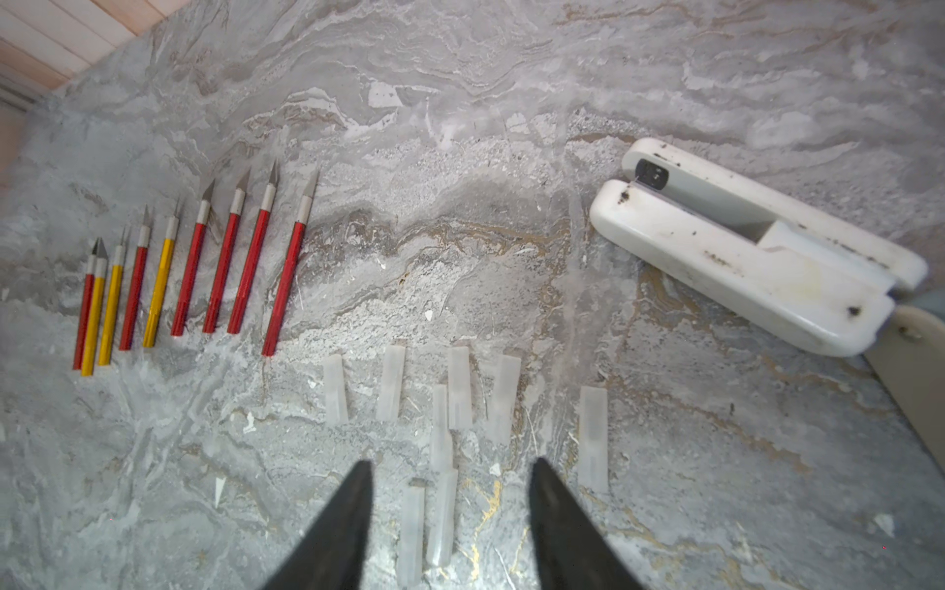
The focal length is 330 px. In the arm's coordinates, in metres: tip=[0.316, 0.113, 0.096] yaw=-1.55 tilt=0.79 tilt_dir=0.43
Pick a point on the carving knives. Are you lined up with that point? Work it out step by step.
Carving knives: at (220, 271)
Going straight down, the gripper lands at: (517, 434)
Error right in the image ≈ -0.248 m
Error up in the image ≈ 0.108 m
Image right, in the arm's axes = (cos(yaw), sin(yaw)) = (cos(-1.55), sin(-1.55)) = (0.021, -1.000)
Image up, in the arm's axes = (-sin(yaw), cos(yaw)) = (1.000, 0.021)
Move = error right × image right + error up × image up = -0.248 × (0.021, -1.000) + 0.108 × (1.000, 0.021) = (0.103, 0.250) m
Goal = tip + move = (0.316, 0.113) + (0.103, 0.250) = (0.419, 0.363) m
Distance to move = √(0.103² + 0.250²) = 0.270 m
Lined up (within 0.02 m)? 0.270 ≥ 0.02, so no
